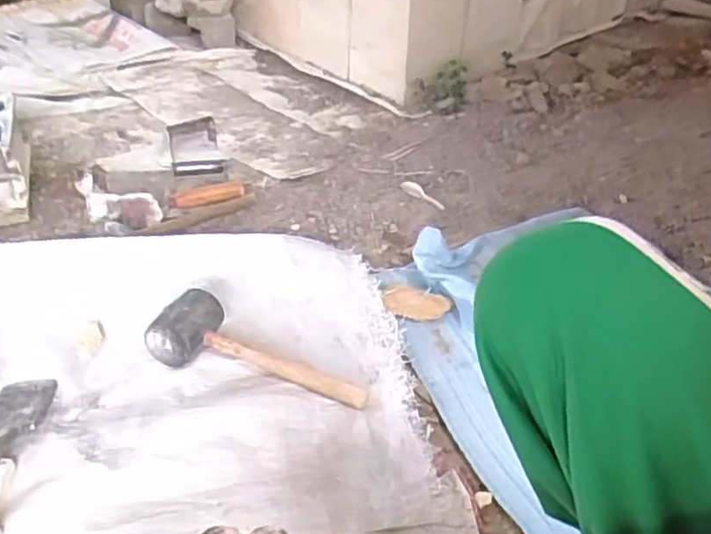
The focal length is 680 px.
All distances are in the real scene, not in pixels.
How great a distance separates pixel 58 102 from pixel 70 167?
26.4cm

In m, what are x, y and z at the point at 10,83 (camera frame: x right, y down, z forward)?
(-0.673, -0.360, 1.353)

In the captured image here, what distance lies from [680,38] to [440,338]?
1.57m

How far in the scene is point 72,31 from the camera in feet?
5.49

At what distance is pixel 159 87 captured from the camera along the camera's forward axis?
1.52 m

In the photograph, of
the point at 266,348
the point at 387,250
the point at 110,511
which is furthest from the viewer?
the point at 387,250

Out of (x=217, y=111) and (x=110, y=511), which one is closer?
(x=110, y=511)

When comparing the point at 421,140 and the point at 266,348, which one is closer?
the point at 266,348

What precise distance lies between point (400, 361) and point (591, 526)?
0.53 metres

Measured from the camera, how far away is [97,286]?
0.96 metres

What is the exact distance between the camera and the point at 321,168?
4.264ft

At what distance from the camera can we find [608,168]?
1.35 m

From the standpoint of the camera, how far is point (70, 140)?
4.270ft

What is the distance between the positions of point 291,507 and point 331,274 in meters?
0.38

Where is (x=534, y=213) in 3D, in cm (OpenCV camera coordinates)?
(32.5, -9.6, 120.7)

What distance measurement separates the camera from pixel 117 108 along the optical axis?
1.42m

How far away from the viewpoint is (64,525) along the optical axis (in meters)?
0.69

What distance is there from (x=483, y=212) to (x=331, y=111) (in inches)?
19.98

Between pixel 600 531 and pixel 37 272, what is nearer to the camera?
pixel 600 531

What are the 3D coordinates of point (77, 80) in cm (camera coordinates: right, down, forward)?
(-58.1, -39.2, 144.4)

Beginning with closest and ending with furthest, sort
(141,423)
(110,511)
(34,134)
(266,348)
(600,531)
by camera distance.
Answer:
(600,531)
(110,511)
(141,423)
(266,348)
(34,134)

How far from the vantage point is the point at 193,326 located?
2.800ft

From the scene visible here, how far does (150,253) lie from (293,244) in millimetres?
205
